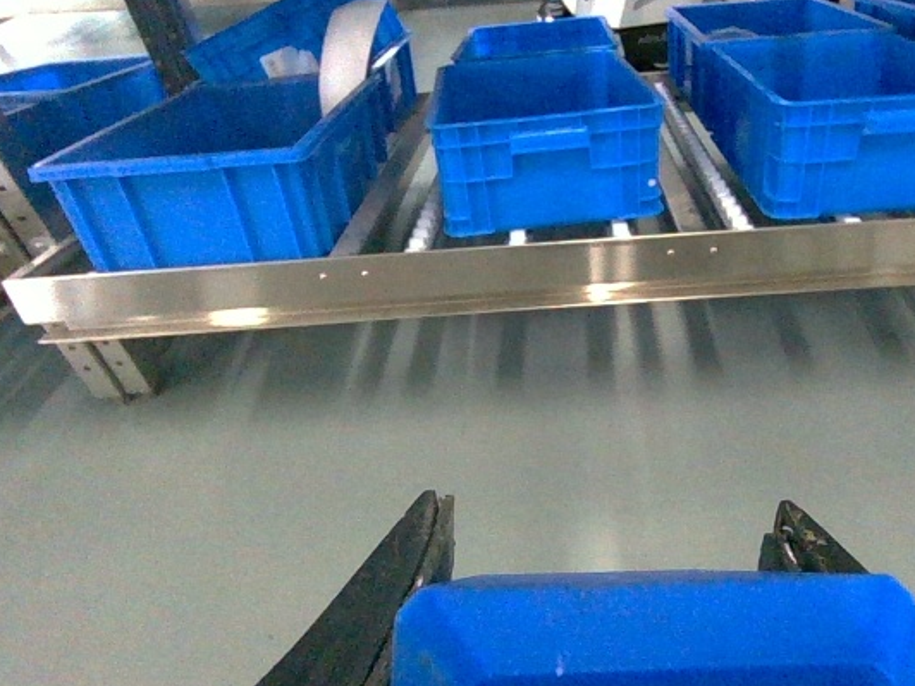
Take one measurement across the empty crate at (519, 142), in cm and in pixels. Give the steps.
Physical span: about 30.4 cm
Endpoints: (435, 152), (657, 127)
Span in the image = sqrt((657 - 435)^2 + (152 - 127)^2) = 223 px
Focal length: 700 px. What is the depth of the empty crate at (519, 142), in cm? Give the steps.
Depth = focal length * physical span / span in the image = 700 * 30.4 / 223 = 95.4 cm
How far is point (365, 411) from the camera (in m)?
1.253
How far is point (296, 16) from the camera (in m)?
1.265
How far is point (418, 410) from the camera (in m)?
1.247
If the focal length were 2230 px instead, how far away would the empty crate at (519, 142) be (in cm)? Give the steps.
Depth = focal length * physical span / span in the image = 2230 * 30.4 / 223 = 304.0 cm
